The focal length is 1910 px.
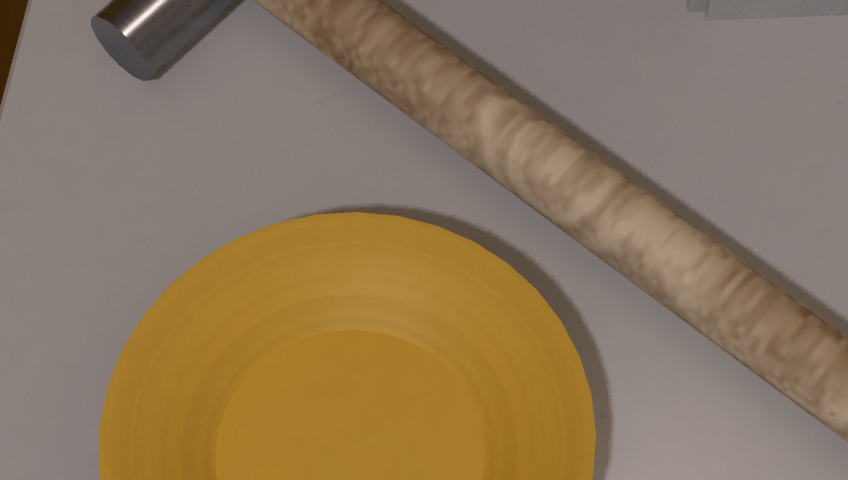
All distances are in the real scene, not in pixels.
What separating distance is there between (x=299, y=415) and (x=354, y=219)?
0.201 ft

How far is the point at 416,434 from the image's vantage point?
56.1 centimetres

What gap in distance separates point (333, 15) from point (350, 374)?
0.117m

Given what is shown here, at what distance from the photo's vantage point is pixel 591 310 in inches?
22.99

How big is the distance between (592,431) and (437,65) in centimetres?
12.9

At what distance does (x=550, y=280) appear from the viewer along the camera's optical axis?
58.9 cm

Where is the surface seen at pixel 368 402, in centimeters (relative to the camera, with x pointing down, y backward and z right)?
(4.8, -56.6, -1.6)

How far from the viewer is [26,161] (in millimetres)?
611

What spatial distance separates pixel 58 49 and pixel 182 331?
0.401ft

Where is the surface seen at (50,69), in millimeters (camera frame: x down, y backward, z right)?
(-56, -627, -123)

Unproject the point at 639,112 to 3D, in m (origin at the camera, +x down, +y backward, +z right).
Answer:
(-0.041, -0.617, 0.070)

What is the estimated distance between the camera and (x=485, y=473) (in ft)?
1.821

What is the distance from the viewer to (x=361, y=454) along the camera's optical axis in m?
0.559

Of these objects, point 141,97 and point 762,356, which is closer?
point 762,356

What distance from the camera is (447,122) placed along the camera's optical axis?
59.3 centimetres

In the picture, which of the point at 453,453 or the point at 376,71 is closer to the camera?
the point at 453,453

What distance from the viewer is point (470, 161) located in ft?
1.962

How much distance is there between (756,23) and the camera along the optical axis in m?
0.632

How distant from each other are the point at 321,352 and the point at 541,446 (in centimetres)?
7.4

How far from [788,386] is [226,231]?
17.9cm
